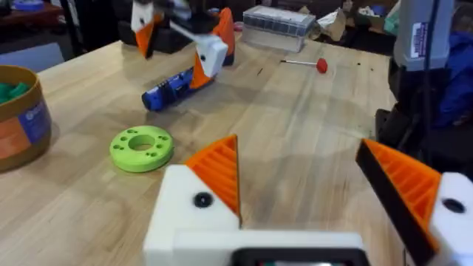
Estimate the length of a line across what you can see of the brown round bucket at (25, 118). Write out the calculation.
True size ≈ 13.7 cm
Opposite edges: (25, 69), (25, 162)
Size in the image = 162 - 69 = 93 px
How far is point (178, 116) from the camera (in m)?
0.494
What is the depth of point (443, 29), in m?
0.339
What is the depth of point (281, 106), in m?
0.551
